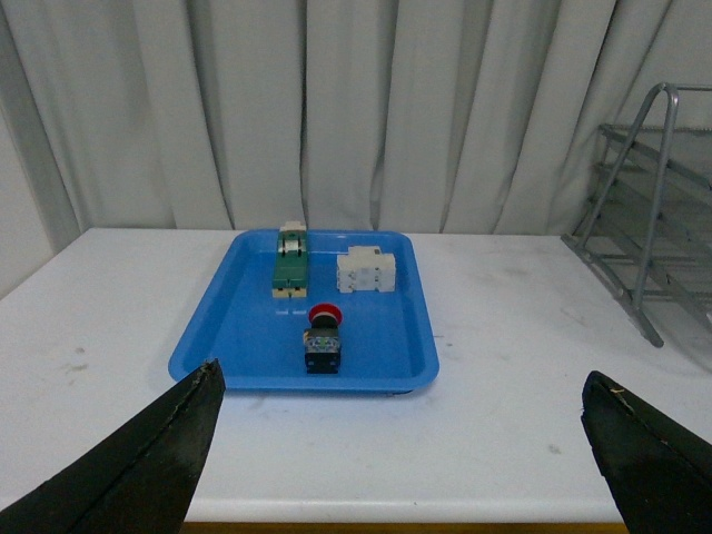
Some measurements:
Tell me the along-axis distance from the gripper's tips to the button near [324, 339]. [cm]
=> 28.1
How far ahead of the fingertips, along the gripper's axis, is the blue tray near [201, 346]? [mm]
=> 295
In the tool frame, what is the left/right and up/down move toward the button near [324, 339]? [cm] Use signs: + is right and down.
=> [-4.0, 21.5]
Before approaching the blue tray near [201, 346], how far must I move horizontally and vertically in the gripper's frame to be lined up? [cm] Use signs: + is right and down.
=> [-17.3, 23.6]
